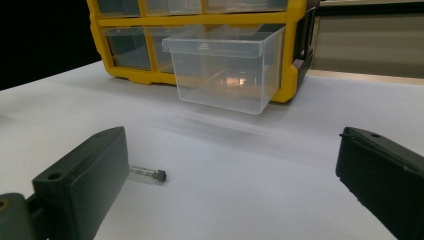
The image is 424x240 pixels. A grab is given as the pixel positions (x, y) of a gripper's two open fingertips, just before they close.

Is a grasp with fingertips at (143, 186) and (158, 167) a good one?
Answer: Yes

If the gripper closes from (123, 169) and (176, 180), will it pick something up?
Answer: Yes

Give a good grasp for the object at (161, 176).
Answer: [[137, 187], [156, 165]]

